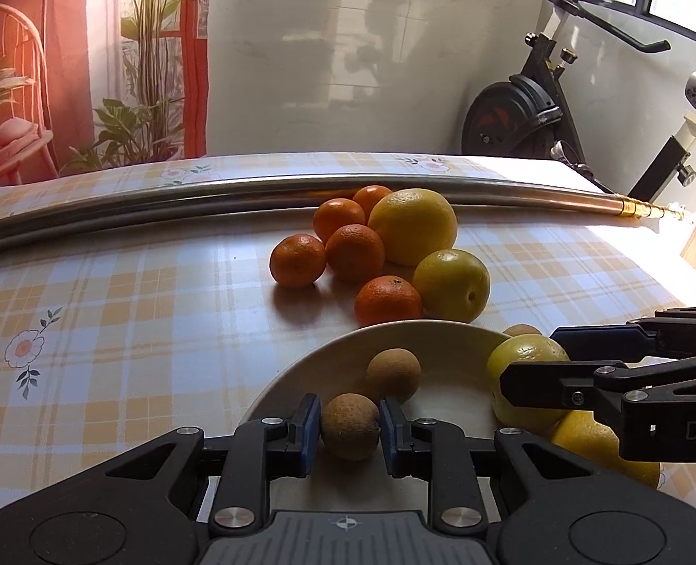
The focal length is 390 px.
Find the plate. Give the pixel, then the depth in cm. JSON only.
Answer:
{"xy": [303, 377], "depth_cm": 16.2}

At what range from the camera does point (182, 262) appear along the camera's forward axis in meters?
0.248

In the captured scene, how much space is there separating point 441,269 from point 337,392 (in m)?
0.093

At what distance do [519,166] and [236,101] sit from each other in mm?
1031

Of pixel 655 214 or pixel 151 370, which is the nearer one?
pixel 151 370

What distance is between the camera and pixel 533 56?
0.995 m

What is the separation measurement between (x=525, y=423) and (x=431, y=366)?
57mm

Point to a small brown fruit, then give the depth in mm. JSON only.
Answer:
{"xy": [350, 427], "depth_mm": 133}

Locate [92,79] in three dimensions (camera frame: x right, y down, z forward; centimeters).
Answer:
(-56.4, -46.8, 63.2)

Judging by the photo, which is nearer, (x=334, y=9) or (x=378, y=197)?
(x=378, y=197)

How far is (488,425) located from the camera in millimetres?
175

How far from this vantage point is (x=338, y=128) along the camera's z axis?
4.584ft

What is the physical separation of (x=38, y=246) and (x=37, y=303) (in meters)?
0.076

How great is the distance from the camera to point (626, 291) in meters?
0.299

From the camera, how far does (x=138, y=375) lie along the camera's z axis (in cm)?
17.6

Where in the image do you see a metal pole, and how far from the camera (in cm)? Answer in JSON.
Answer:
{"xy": [149, 212], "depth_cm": 26.9}

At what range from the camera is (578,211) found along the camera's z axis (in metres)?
0.414

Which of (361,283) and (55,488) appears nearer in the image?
(55,488)

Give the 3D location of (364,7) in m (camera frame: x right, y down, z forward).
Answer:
(0.056, -0.969, 1.100)

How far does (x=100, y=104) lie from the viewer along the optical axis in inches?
26.99
